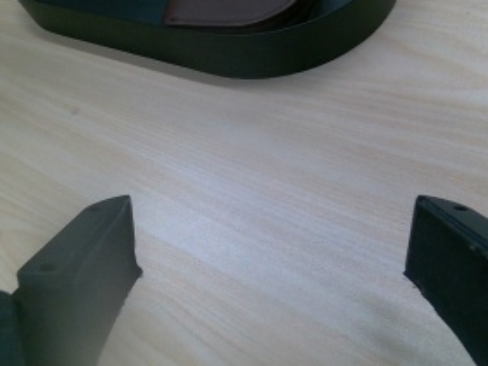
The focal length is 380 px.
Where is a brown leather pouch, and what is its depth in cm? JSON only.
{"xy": [228, 7], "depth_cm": 19.5}
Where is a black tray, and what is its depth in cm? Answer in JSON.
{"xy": [297, 50], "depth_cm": 18.6}
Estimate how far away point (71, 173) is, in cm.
20.5
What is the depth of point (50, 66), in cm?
25.6
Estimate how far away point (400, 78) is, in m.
0.18
